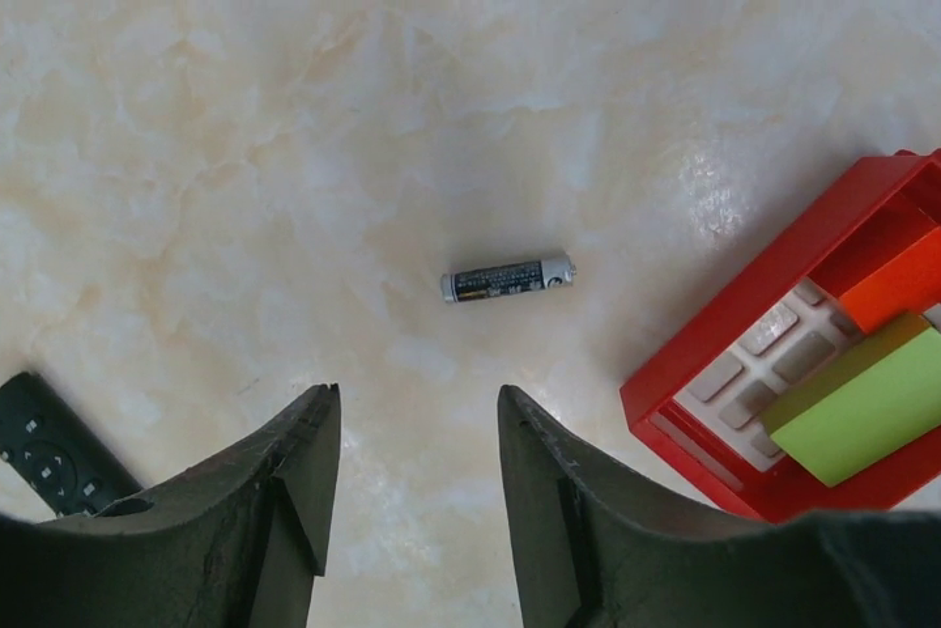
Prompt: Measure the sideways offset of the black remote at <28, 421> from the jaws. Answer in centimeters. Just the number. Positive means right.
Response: -16.8

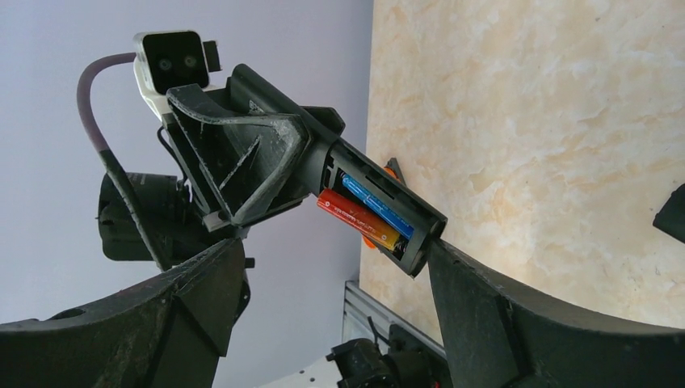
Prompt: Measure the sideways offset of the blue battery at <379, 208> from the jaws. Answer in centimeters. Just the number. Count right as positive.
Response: 2.0

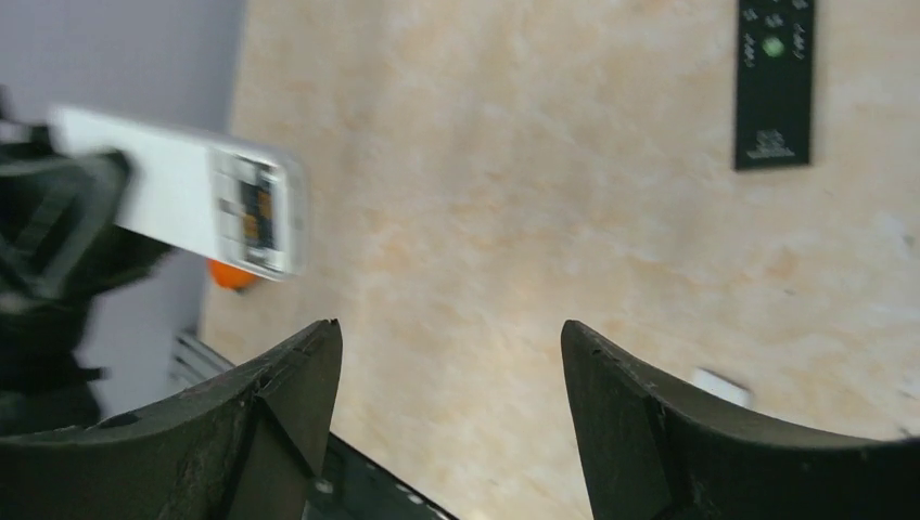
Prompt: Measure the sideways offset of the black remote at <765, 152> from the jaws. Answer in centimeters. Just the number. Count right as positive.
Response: 18.6

